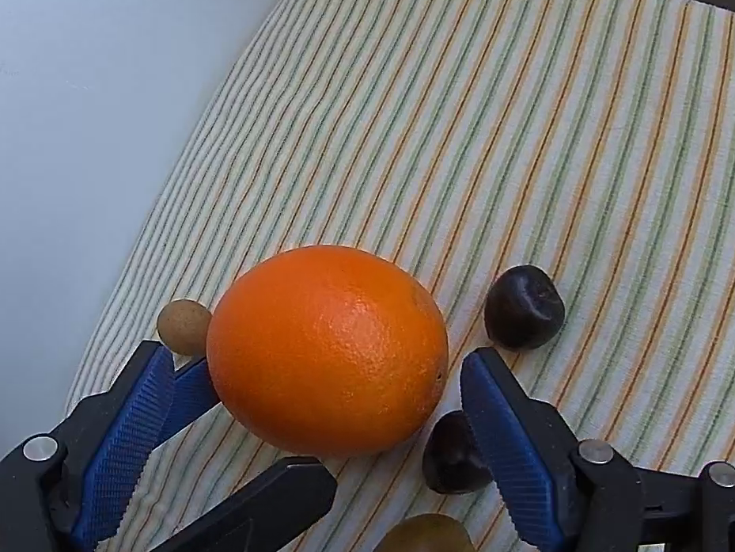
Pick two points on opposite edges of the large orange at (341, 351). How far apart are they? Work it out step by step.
Real size ≈ 6.5 cm
Edges: (206, 351), (447, 351)
Size in the image = 447 - 206 = 241 px
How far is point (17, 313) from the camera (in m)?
0.241
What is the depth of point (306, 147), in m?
0.214
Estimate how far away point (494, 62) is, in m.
0.169
